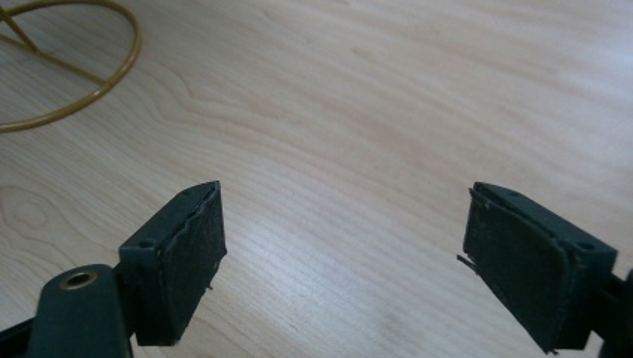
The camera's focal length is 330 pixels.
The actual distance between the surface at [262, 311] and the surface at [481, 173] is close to 6.1 in.
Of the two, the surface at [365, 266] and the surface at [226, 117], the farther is the surface at [226, 117].
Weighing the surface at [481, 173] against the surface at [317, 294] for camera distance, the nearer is the surface at [317, 294].
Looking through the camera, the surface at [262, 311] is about 6.4 in away.
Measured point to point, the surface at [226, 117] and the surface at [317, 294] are 5.4 in apart.
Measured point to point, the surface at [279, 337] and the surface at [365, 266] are 2.2 in apart.
